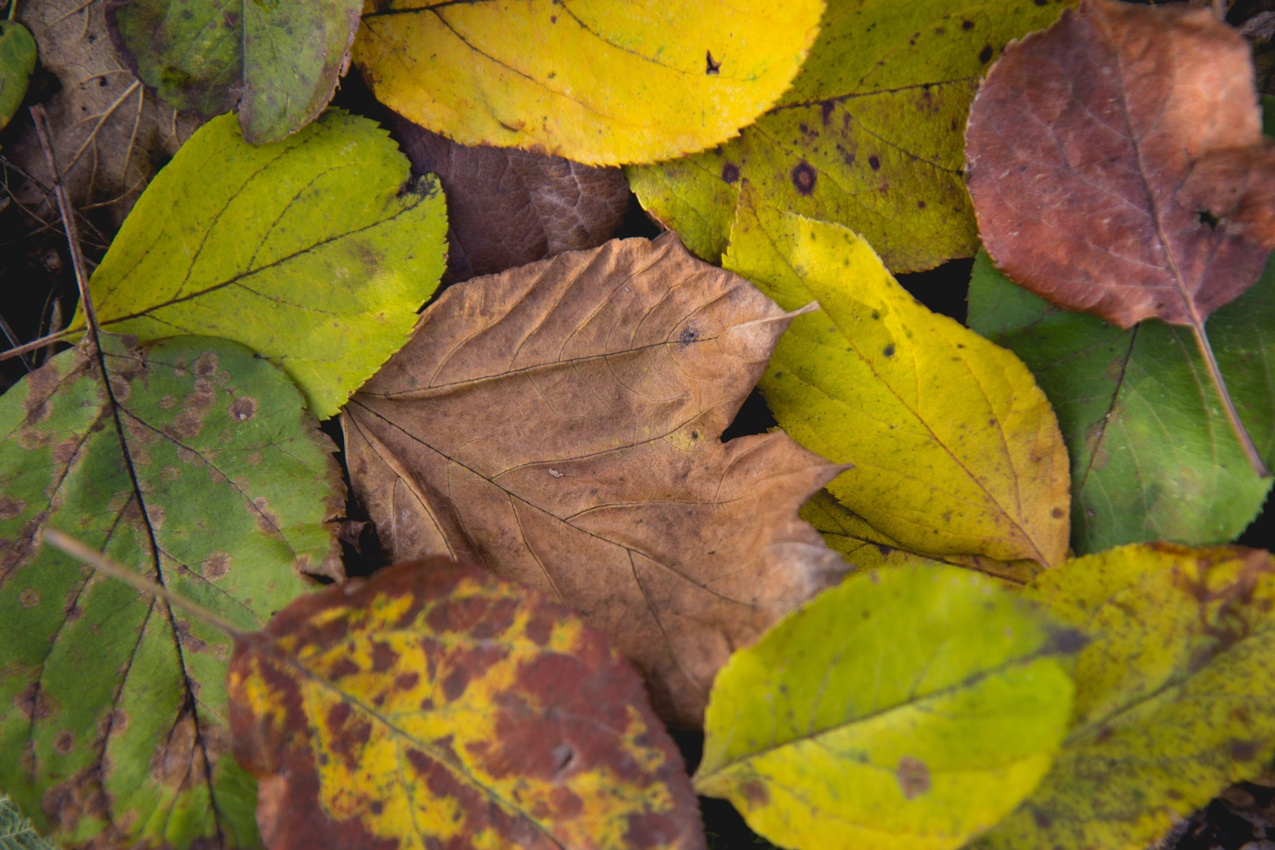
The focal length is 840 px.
Question: How long is the yellow-green leaf near [904, 399] at its longest point? [inches] Round it. Reply in plain English.
Answer: Best guess, 3 in.

Question: What's the range from the camera to the yellow-green leaf near [904, 399]? [inches] Round it. Reply in plain English.
Answer: Its depth is about 5 in.

